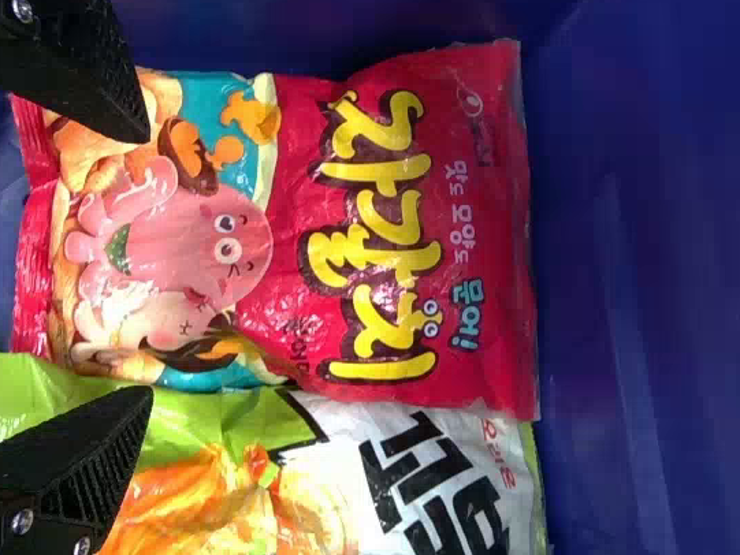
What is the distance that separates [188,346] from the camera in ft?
0.709

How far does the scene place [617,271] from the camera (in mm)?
220

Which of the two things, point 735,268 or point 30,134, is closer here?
point 735,268

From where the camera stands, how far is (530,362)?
252mm

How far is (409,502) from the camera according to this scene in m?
0.217

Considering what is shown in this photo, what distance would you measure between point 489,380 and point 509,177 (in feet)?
0.303

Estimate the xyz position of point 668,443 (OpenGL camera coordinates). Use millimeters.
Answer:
(108, -61, -199)

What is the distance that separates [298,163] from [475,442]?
0.144 metres

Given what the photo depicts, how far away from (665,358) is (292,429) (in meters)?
0.144

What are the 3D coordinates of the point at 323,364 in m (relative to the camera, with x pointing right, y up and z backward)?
(-0.019, -0.035, -0.221)

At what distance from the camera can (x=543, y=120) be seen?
263 mm

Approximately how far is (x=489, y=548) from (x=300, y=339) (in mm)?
116

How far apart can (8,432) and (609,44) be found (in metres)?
0.281

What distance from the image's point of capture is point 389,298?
22.0 centimetres

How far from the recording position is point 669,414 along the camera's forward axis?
198 millimetres

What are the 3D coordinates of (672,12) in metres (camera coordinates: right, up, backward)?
(0.108, 0.095, -0.191)

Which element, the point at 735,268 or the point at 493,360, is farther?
the point at 493,360

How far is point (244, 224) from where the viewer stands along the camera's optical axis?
8.53 inches

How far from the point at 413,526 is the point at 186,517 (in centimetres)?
8.6

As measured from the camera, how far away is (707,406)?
0.183 m
